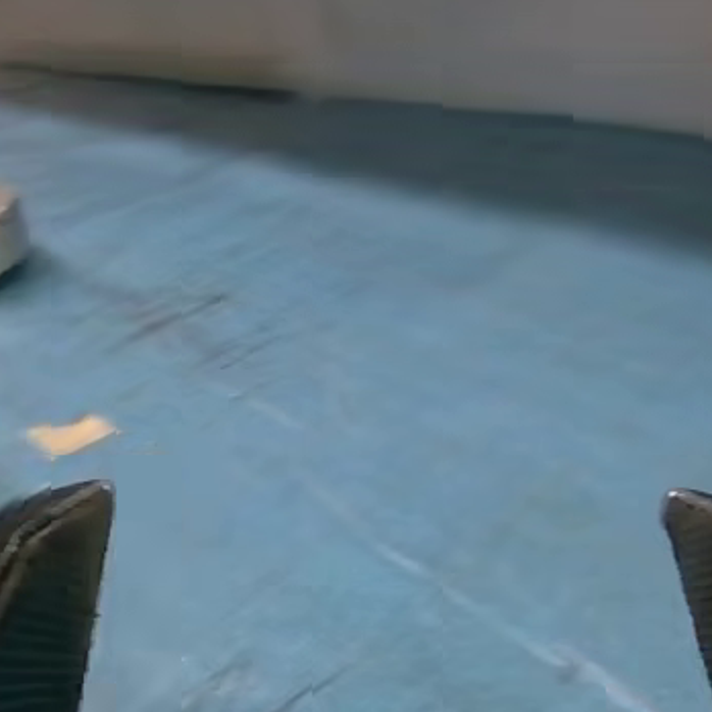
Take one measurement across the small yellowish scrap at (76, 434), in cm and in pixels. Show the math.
Physical size ≈ 3.2 cm
Endpoints: (33, 444), (115, 426)
Apparent size = sqrt((115 - 33)^2 + (444 - 426)^2) = 84 px
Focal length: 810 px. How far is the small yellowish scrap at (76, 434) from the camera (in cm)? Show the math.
Distance from the camera = focal length * physical size / apparent size = 810 * 3.2 / 84 = 30.9 cm
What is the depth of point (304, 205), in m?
0.518
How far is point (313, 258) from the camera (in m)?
0.444
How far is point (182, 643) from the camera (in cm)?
22.1
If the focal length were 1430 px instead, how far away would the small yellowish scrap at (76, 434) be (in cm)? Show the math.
Distance from the camera = focal length * physical size / apparent size = 1430 * 3.2 / 84 = 54.5 cm
